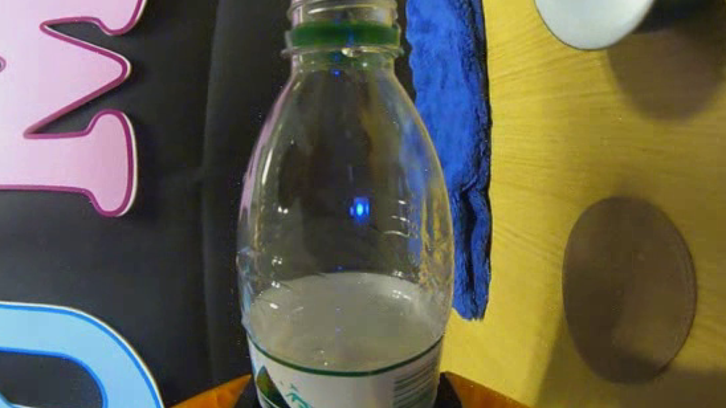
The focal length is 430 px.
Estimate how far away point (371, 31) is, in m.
0.090
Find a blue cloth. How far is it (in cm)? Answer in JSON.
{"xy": [444, 0], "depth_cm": 30.3}
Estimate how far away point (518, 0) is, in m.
0.227
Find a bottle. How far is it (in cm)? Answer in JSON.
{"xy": [343, 255], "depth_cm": 9.2}
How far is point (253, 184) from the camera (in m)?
0.100
